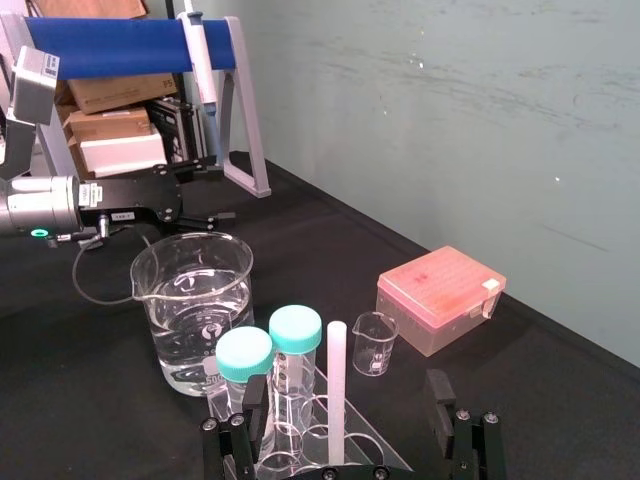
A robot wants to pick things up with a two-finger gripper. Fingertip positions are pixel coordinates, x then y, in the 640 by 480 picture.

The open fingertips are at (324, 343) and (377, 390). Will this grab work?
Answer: No

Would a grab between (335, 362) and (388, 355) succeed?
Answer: No

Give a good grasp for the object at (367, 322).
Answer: [[340, 342], [405, 354]]

